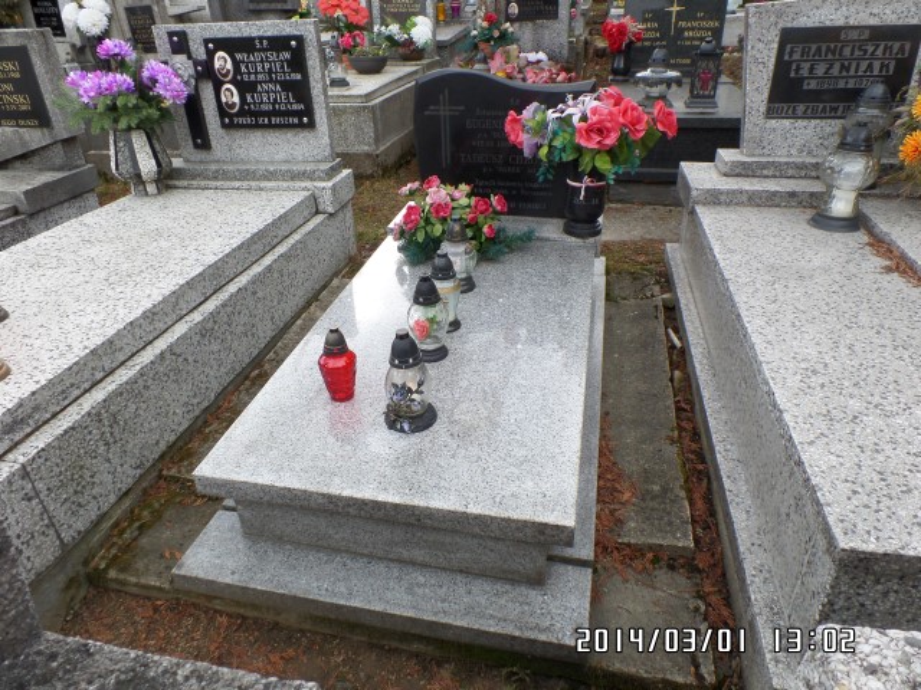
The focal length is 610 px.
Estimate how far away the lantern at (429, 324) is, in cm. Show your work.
Endpoints: (426, 274), (427, 362)
Actual size ≈ 26.1 cm
Apparent size = sqrt((427 - 426)^2 + (362 - 274)^2) = 88 px
Depth = focal length * actual size / apparent size = 610 * 26.1 / 88 = 180.9 cm
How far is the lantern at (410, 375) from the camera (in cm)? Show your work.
Endpoints: (405, 329), (405, 433)
Actual size ≈ 26.5 cm
Apparent size = 433 - 329 = 104 px
Depth = focal length * actual size / apparent size = 610 * 26.5 / 104 = 155.4 cm
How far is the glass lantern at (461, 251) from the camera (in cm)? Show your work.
Endpoints: (448, 222), (474, 289)
Actual size ≈ 25.6 cm
Apparent size = sqrt((474 - 448)^2 + (289 - 222)^2) = 72 px
Depth = focal length * actual size / apparent size = 610 * 25.6 / 72 = 216.9 cm
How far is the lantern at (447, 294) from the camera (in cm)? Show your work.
Endpoints: (437, 252), (460, 328)
Actual size ≈ 25.0 cm
Apparent size = sqrt((460 - 437)^2 + (328 - 252)^2) = 79 px
Depth = focal length * actual size / apparent size = 610 * 25.0 / 79 = 193.0 cm
